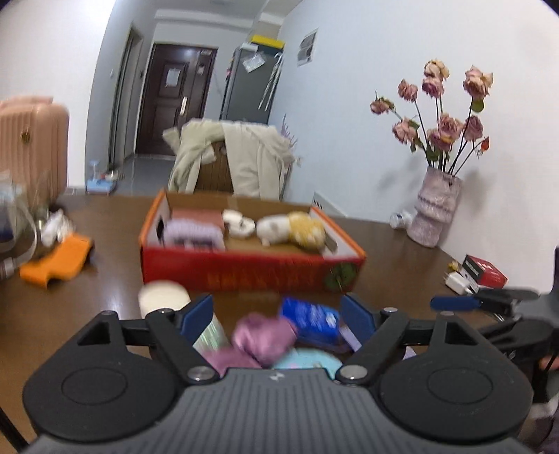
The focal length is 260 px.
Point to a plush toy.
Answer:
[290, 228]

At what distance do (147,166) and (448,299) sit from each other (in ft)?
13.78

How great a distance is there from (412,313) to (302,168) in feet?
5.37

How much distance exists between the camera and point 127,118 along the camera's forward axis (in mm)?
3271

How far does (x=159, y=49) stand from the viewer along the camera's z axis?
3.36m

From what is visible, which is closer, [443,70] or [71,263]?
[71,263]

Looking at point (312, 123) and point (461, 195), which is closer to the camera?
point (461, 195)

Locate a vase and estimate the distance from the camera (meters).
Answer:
(437, 206), 0.671 meters

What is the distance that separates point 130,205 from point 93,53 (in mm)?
2449

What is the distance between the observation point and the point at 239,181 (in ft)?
3.73

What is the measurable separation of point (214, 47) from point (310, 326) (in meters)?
4.86

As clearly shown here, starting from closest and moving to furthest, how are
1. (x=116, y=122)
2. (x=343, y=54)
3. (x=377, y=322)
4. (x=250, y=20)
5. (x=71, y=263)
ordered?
(x=377, y=322)
(x=71, y=263)
(x=343, y=54)
(x=116, y=122)
(x=250, y=20)

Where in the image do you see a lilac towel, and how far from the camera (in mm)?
[194,234], 399 mm

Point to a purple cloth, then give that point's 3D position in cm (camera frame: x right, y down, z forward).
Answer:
[264, 335], at (-1.3, 9.8, 23.5)

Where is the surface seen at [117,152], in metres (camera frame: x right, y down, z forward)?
(-2.475, -1.236, 3.329)

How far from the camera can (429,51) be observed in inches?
28.87

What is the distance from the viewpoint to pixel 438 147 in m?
0.60

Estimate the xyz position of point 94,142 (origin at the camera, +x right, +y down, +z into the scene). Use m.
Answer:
(-2.043, -1.003, 2.235)

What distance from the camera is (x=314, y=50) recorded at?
178.5cm

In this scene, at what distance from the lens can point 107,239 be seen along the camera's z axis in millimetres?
393

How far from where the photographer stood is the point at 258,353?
0.22 m

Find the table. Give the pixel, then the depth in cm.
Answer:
[402,251], 64.6 cm

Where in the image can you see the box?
(252, 276)
